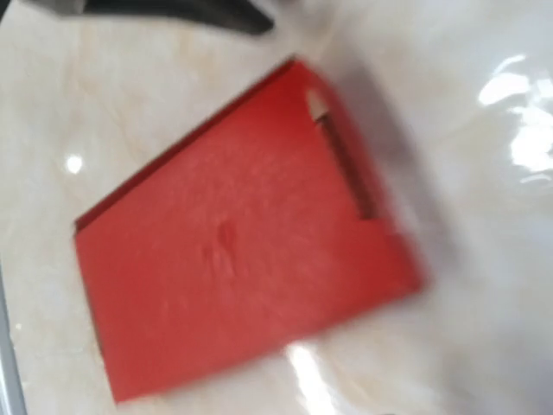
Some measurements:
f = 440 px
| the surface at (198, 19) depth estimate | 5.6 inches |
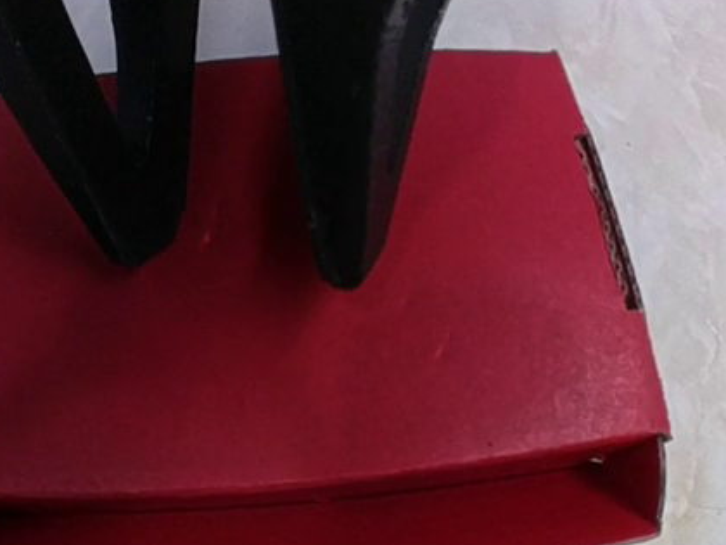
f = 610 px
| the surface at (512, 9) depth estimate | 6.1 inches |
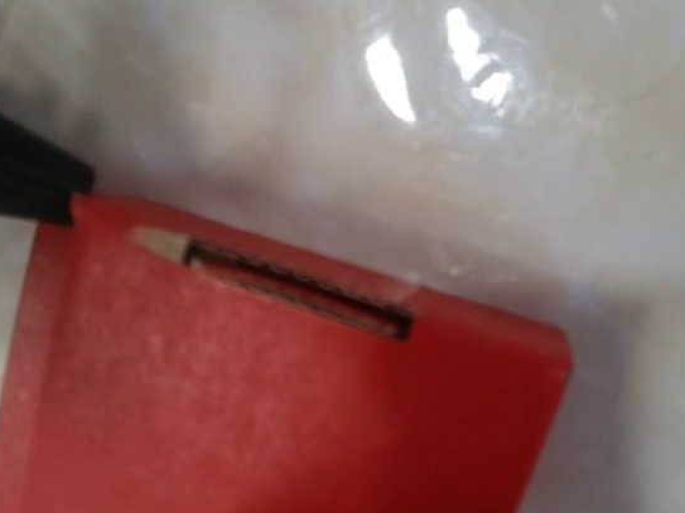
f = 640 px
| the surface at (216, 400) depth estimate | 3.7 inches |
